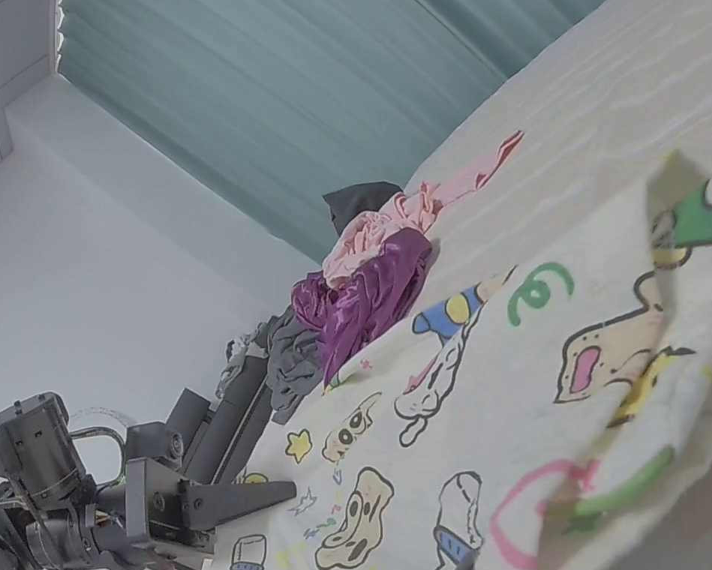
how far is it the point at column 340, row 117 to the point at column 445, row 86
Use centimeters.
About 54.4 centimeters.
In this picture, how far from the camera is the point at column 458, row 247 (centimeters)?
About 39.9 centimeters.
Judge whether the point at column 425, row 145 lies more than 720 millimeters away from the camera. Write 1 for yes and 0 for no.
1
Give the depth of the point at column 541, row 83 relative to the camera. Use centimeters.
About 62.3 centimeters.
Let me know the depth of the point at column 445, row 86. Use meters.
About 1.492 meters.
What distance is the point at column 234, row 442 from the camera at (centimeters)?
About 208.9 centimeters.
